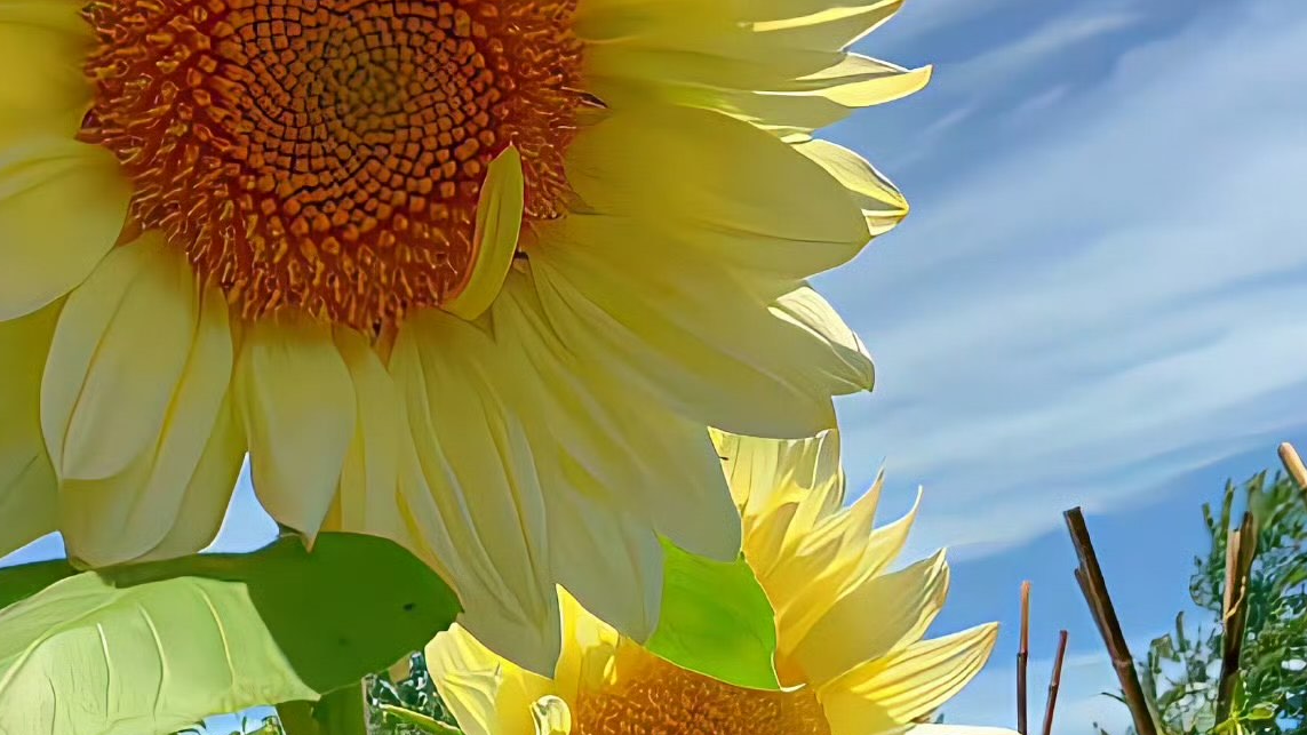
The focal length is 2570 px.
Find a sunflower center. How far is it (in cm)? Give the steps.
Location: (334, 76)
Edges: (89, 106), (578, 39)
Span in pixels = sqrt((578 - 89)^2 + (106 - 39)^2) = 494 px
Actual span ≈ 7.7 cm
Depth = focal length * actual span / span in pixels = 2570 * 7.7 / 494 = 40.1 cm
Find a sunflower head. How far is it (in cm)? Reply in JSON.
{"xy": [340, 42], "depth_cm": 40.2}
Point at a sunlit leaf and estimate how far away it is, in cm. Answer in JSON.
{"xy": [129, 657], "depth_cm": 32.9}
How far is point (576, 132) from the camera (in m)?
0.420
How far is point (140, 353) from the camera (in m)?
0.381
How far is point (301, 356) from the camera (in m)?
0.392
